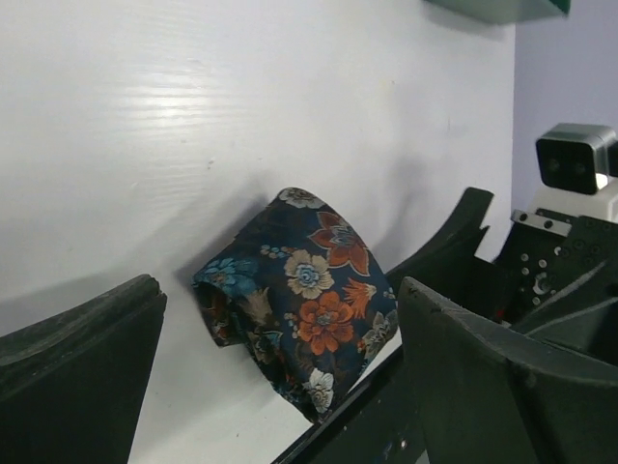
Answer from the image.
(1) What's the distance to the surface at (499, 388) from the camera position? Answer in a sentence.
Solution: From the viewpoint of this photo, the surface at (499, 388) is 7.4 cm away.
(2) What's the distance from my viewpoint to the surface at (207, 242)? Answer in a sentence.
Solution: The distance between the lens and the surface at (207, 242) is 21.4 cm.
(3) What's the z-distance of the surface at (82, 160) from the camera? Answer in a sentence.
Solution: In camera coordinates, the surface at (82, 160) has a depth of 16.2 cm.
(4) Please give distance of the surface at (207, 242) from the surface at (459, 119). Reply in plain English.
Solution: Straight-line distance, the surface at (207, 242) to the surface at (459, 119): 39.4 cm.
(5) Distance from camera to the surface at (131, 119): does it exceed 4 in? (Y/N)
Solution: Y.
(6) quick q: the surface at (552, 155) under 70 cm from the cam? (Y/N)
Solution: Y.
